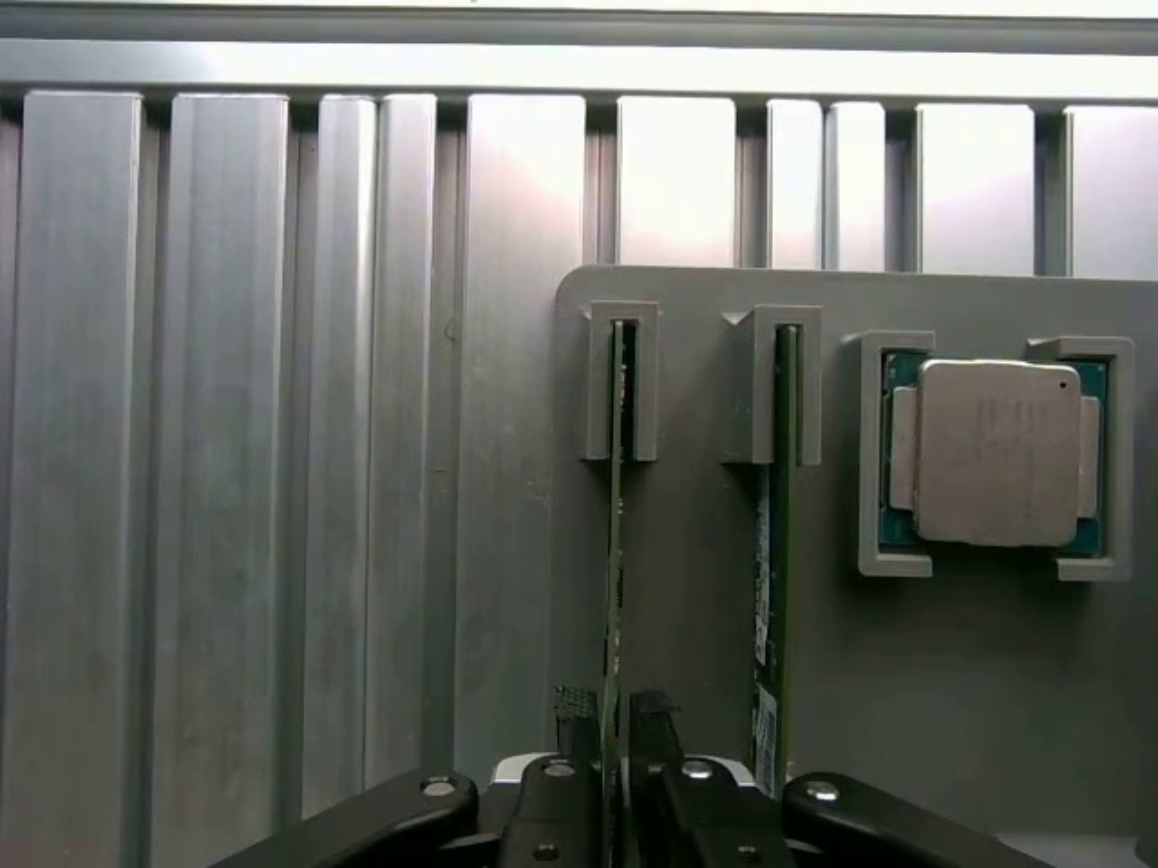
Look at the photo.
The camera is 18.6 centimeters above the table.
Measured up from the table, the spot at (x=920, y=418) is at 2.1 centimeters.
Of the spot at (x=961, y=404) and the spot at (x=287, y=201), the spot at (x=287, y=201) is lower.
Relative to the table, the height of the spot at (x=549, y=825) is 10.0 centimeters.
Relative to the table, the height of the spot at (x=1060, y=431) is 2.2 centimeters.
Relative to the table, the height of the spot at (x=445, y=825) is 9.7 centimeters.
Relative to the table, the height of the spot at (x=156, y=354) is 0.0 centimeters.
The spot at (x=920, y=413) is 2.1 centimeters above the table.
